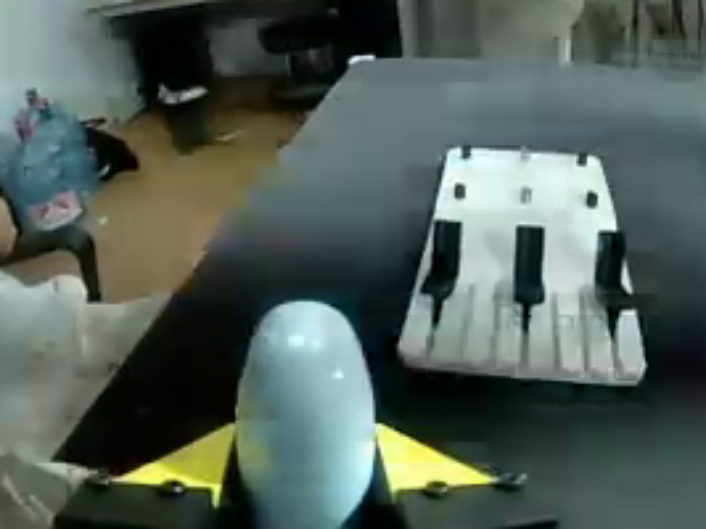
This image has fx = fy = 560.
Input: In this picture, how far from the camera is pixel <75, 54>, in m? No need to be exact.
Output: Approximately 2.4m.
Input: What is the depth value of the case located at <305, 398>, in m? No need to be exact.
Output: Approximately 0.1m.
Input: If I'm looking through this camera, how far away is pixel <212, 141>, in m? No need to be exact.
Output: Approximately 2.4m.
Input: In this picture, how far from the camera is pixel <649, 191>, in m? No need to be exact.
Output: Approximately 0.5m.
Input: How far is it from the case located at <305, 398> over to pixel <72, 199>, in m? No need to be exact.
Output: Approximately 2.1m.
Input: distance from camera to pixel <400, 17>, in m? No need to be exact.
Output: Approximately 2.1m.
Input: Which is nearer to the camera, would you say: pixel <35, 141> or pixel <561, 146>?
Output: Pixel <561, 146>.
Input: What distance separates pixel <72, 199> from the camera, in m? No need to be exact.
Output: Approximately 1.9m.
